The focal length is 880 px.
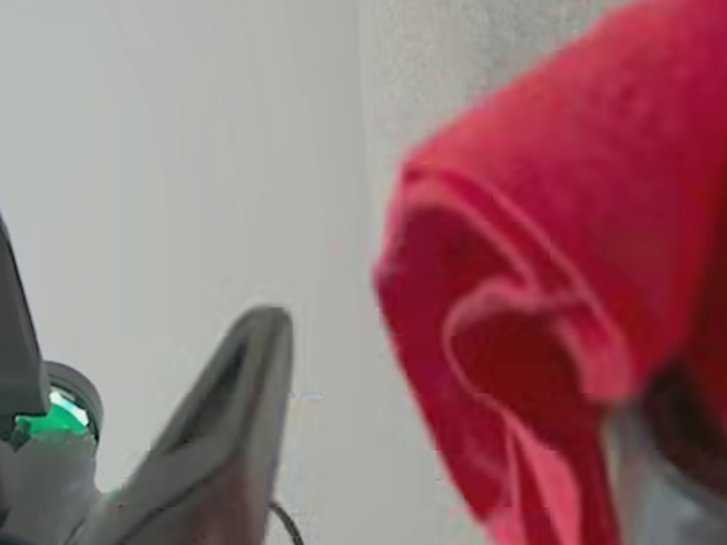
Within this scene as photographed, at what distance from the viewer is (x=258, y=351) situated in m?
0.101

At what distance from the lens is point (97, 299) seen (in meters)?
0.812

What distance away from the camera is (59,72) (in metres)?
0.810

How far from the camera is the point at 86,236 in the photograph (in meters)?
0.819

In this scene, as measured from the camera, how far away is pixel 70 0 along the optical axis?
0.813 m

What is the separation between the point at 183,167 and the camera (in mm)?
813
